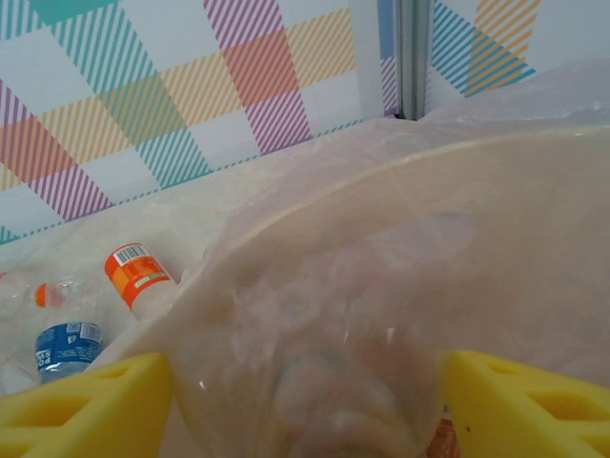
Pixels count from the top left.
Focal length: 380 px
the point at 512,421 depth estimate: 6.5 cm
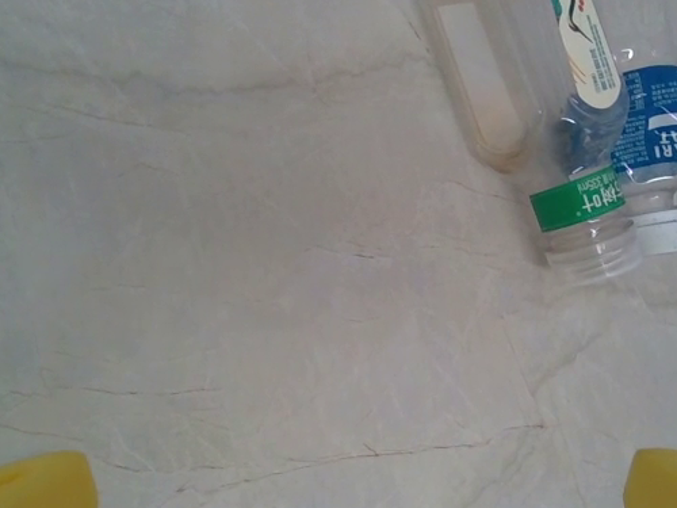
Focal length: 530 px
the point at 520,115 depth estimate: 28.4 cm
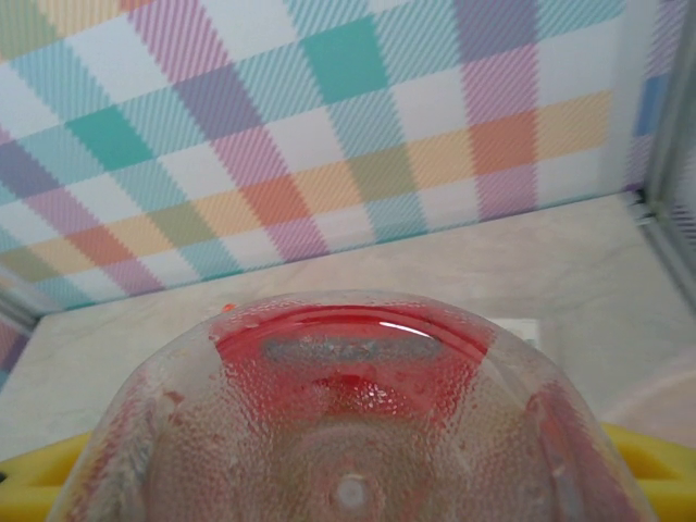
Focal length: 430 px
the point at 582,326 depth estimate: 52.5 cm
